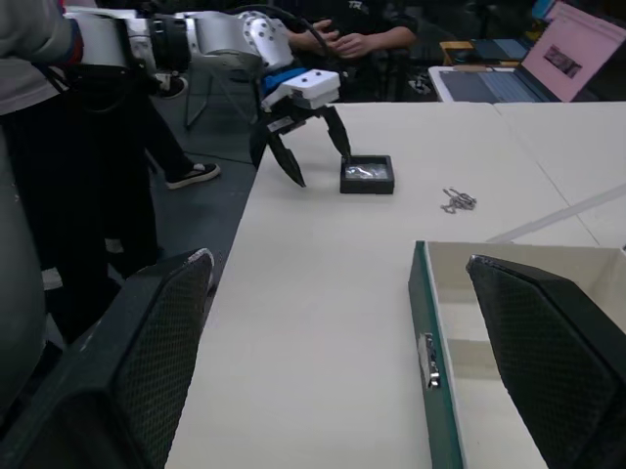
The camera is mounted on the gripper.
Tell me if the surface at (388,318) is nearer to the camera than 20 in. yep
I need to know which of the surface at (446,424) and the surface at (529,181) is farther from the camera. The surface at (529,181), it's more distant.
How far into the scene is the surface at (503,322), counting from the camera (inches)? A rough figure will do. It's 3 in away.
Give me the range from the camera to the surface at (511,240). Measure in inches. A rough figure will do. About 16 in.
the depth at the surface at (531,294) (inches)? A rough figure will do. Close to 3 in.
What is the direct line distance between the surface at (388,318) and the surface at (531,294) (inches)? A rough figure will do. The distance is about 10 in.
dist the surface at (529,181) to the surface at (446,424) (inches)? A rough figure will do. My estimate is 15 in.
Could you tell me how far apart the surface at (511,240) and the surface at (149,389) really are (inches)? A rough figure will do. That's roughly 16 in.
